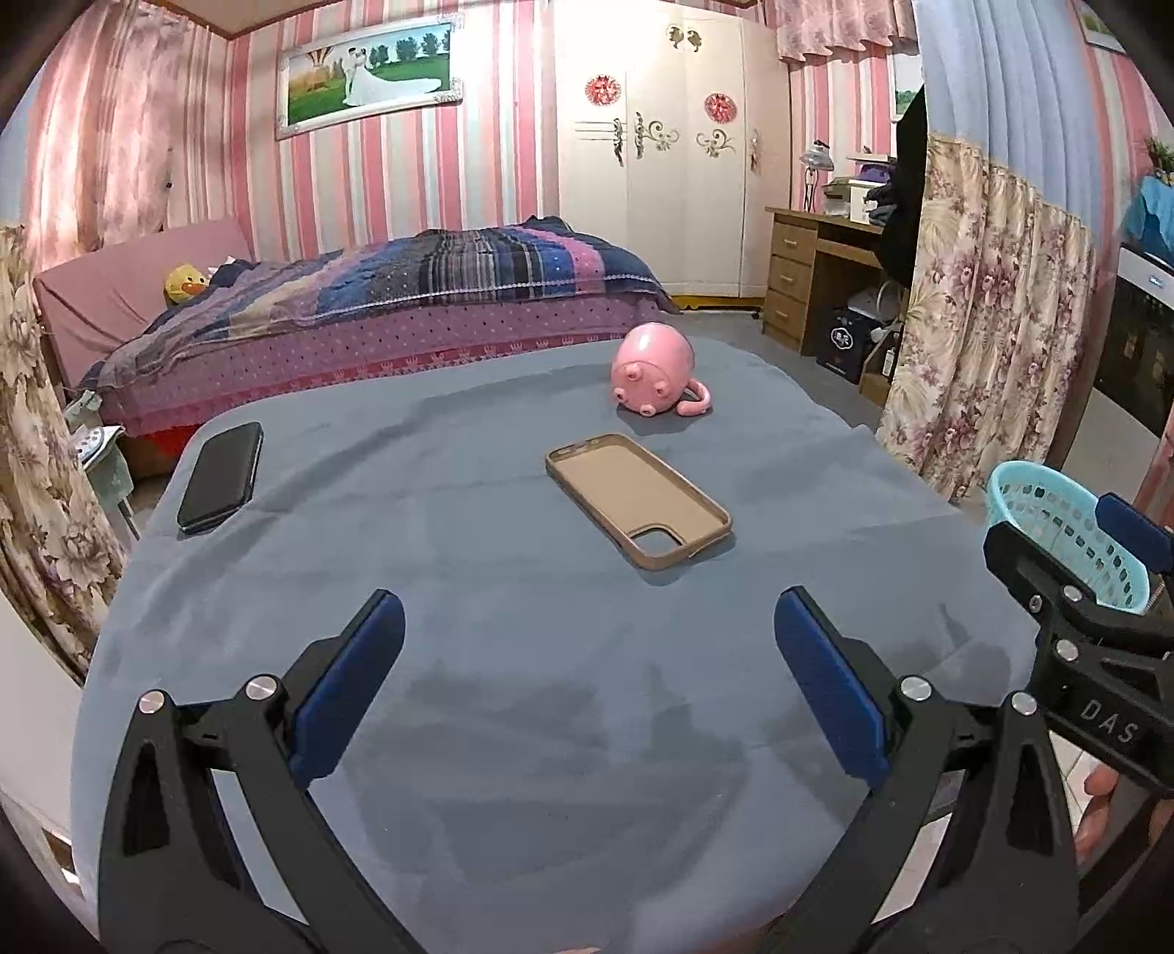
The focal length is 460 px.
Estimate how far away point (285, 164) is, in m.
2.070
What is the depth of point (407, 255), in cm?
144.6
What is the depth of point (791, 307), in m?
2.098
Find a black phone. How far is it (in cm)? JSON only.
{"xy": [219, 478], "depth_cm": 32.0}
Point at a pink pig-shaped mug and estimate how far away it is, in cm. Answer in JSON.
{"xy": [656, 370], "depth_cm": 40.2}
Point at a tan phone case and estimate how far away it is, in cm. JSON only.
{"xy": [640, 500], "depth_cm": 32.1}
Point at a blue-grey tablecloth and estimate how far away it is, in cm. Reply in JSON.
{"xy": [513, 660], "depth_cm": 21.5}
